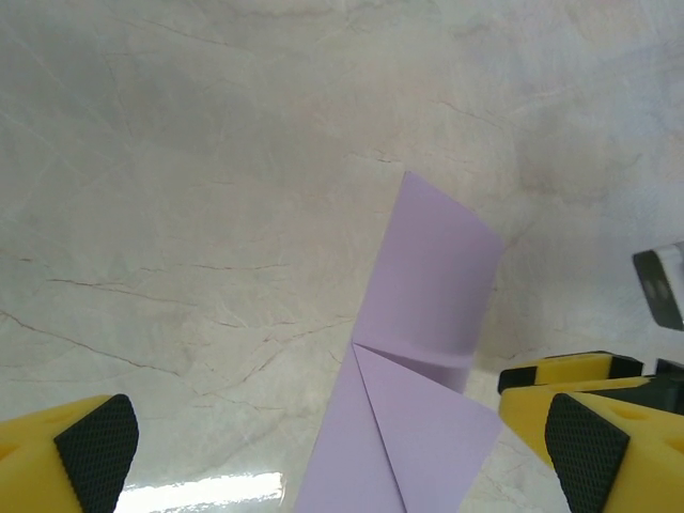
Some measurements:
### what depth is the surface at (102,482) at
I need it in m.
0.08

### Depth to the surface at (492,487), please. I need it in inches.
11

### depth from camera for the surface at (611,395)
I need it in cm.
17

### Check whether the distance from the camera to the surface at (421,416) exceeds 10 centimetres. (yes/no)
yes

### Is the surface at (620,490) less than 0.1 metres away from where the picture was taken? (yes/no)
yes

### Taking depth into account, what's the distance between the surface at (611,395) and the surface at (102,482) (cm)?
19

